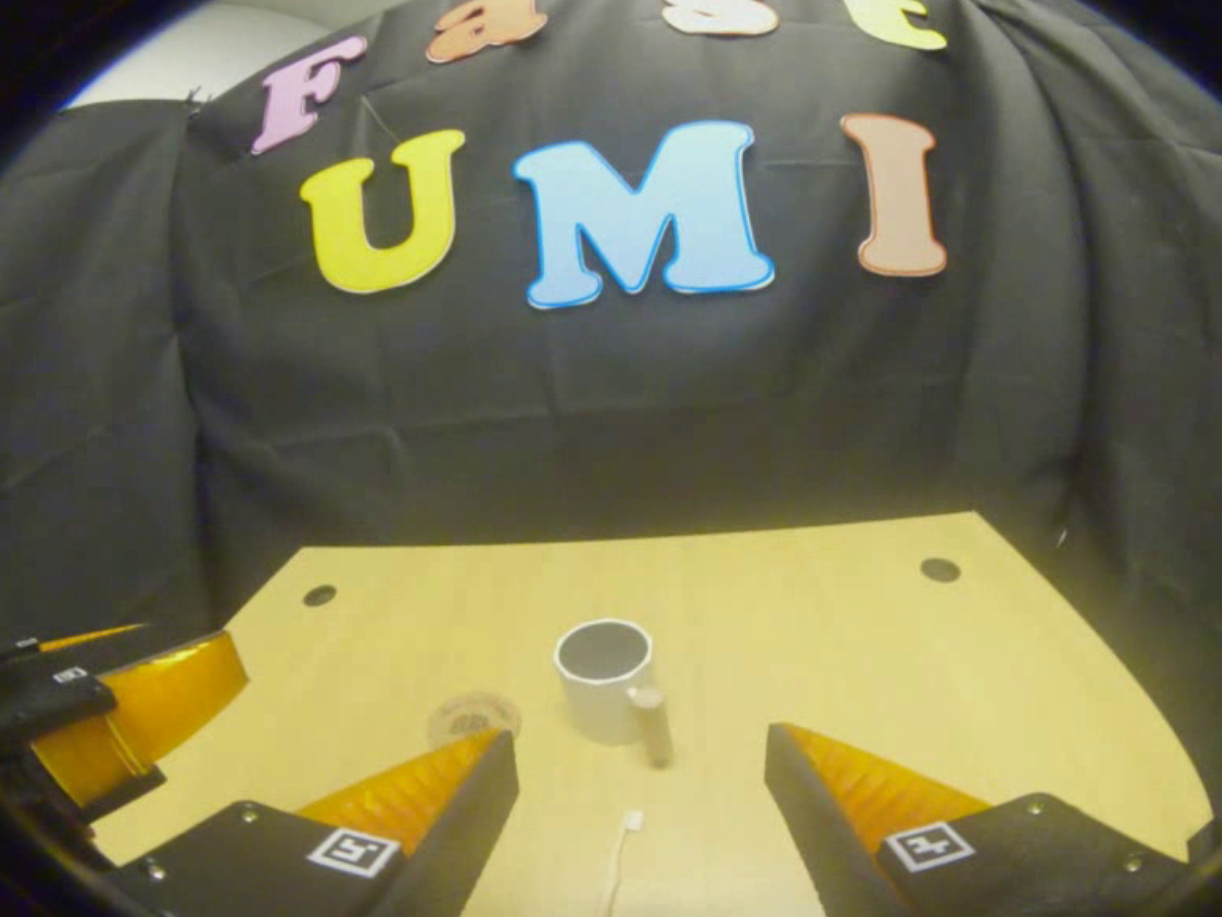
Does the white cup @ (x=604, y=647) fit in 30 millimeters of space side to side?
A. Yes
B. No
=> B.
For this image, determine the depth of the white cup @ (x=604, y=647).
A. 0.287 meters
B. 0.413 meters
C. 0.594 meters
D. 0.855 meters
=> B.
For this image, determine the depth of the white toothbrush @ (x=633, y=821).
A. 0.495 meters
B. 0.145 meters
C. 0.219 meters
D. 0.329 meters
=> D.
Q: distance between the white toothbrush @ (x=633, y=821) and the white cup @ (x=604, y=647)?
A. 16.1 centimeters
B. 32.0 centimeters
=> A.
